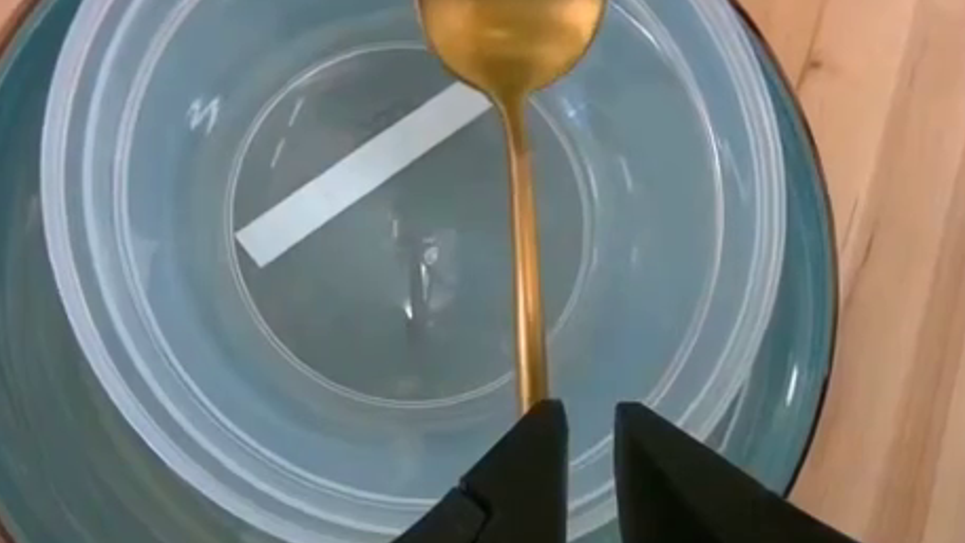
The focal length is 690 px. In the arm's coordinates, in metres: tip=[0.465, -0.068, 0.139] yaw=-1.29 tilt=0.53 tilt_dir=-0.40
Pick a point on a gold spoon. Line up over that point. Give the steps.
Gold spoon: pixel (520, 51)
Spot straight below the gripper: (438, 391)
Offset right in the image ~ -0.003 m
Offset up in the image ~ 0.073 m
Image right, in the arm's axes = (cos(yaw), sin(yaw)) = (cos(-1.29), sin(-1.29)) = (0.277, -0.961)
Image up, in the arm's axes = (-sin(yaw), cos(yaw)) = (0.961, 0.277)
Move = offset right * image right + offset up * image up = -0.003 * (0.277, -0.961) + 0.073 * (0.961, 0.277) = (0.069, 0.023) m
Target = tip + move = (0.465, -0.068) + (0.069, 0.023) = (0.534, -0.045) m
Distance to move = sqrt(0.069**2 + 0.023**2) = 0.073 m
Lined up already (within 0.02 m)? 0.073 >= 0.02, so no
